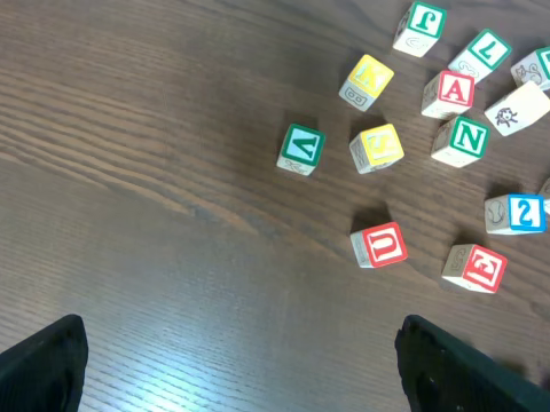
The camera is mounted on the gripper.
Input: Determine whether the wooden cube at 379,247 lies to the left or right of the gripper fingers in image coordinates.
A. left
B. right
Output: B. right
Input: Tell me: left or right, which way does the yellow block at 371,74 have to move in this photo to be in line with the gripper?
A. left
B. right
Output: A. left
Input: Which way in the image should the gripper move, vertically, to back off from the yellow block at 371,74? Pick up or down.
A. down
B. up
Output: A. down
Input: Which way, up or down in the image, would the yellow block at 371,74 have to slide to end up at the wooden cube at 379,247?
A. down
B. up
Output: A. down
